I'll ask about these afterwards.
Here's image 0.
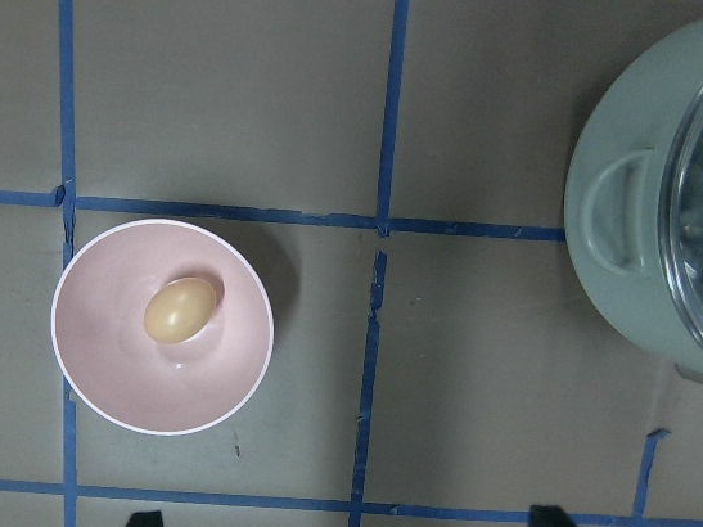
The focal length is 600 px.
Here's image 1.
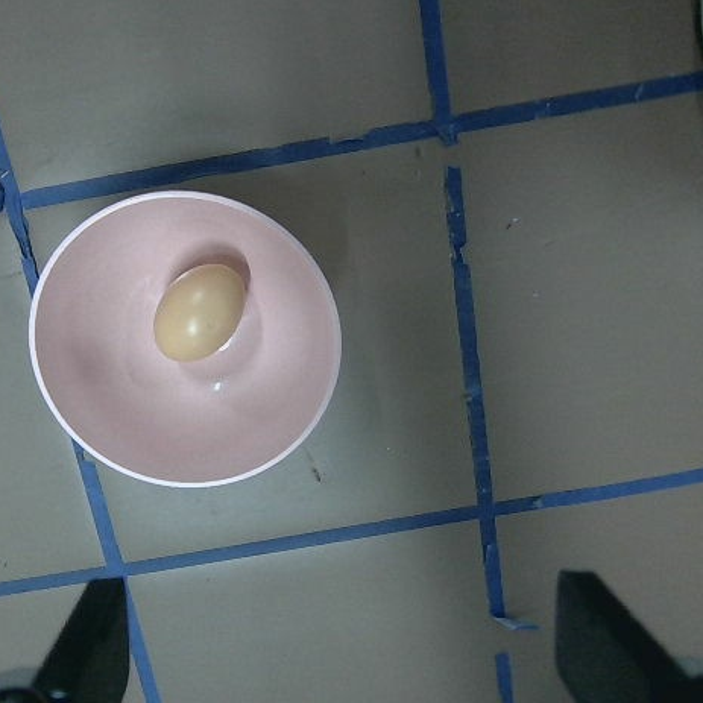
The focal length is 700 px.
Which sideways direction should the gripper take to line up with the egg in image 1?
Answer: Left
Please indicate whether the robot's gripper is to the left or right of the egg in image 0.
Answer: Right
